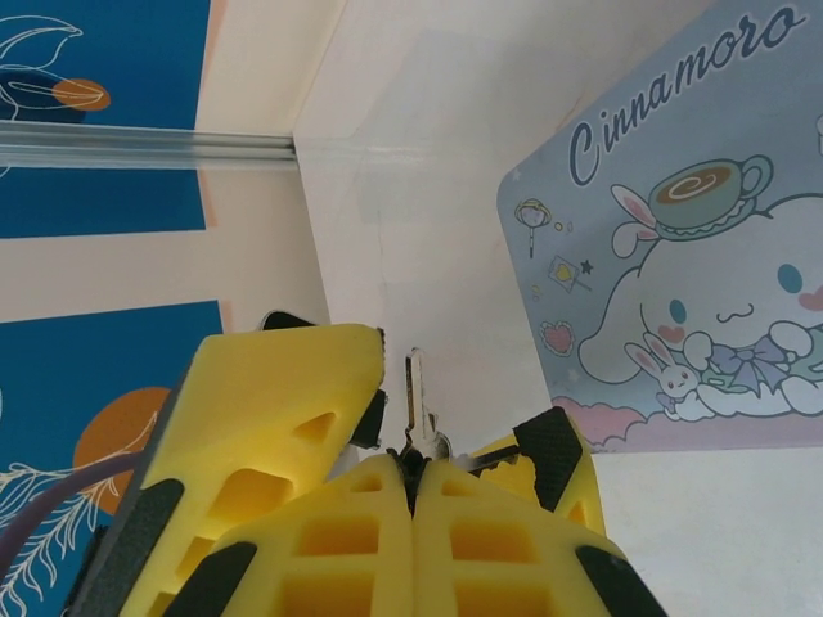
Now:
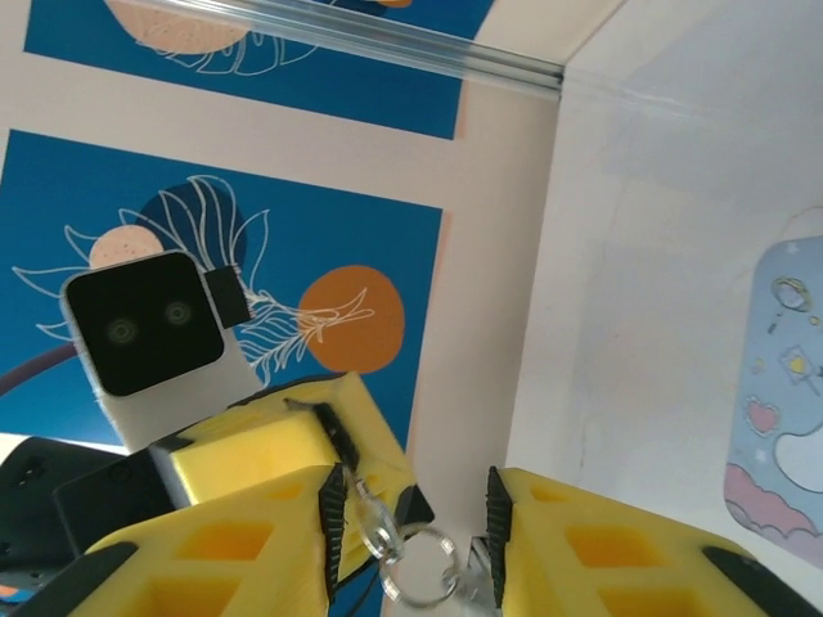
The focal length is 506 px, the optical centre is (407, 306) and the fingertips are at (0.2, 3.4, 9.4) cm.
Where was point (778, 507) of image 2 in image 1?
[607, 414]
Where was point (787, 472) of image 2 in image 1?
[599, 376]
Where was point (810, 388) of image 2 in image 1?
[582, 287]
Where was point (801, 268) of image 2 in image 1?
[530, 187]
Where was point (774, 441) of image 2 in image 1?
[577, 354]
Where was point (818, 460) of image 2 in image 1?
[616, 350]
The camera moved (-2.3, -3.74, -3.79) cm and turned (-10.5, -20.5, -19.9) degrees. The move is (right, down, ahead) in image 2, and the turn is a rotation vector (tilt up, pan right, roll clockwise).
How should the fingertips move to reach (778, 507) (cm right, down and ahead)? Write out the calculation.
Match in image 1: (607, 414)
Lens distortion: small
Corrected for the turn = (607, 414) rotated by (10.5, 20.5, 19.9) degrees = (798, 441)
Parallax in y = 441 - 507 = -66 px
Pixels from centre = 441 - 306 = 135 px
Depth = (focal length × move down - pixels from centre × move ahead) / parallax = (506 × (-3.74) - 135 × (-3.79)) / (-66) = (-1892.44 - (-511.65)) / (-66) = -1380.79 / (-66) = 20.9 cm
Right of the camera ≈ 15.6 cm
Down from the camera ≈ 8.4 cm
Offset = (right, down, depth) - fingertips = (15.6, 8.4, 20.9) - (0.2, 3.4, 9.4) = (15.4, 5.0, 11.5) cm
Would the fingertips close on that exact spot? no
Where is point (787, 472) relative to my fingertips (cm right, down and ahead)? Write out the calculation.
Match in image 1: (599, 376)
Lens distortion: small
Corrected for the turn = (599, 376) rotated by (10.5, 20.5, 19.9) degrees = (809, 398)
Parallax in y = 398 - 472 = -74 px
Pixels from centre = 398 - 306 = 92 px
Depth = (focal length × move down - pixels from centre × move ahead) / parallax = (506 × (-3.74) - 92 × (-3.79)) / (-74) = (-1892.44 - (-348.68)) / (-74) = -1543.76 / (-74) = 20.9 cm
Right of the camera ≈ 16.0 cm
Down from the camera ≈ 6.9 cm
Offset = (right, down, depth) - fingertips = (16.0, 6.9, 20.9) - (0.2, 3.4, 9.4) = (15.8, 3.5, 11.5) cm
Would the fingertips close on that exact spot? no
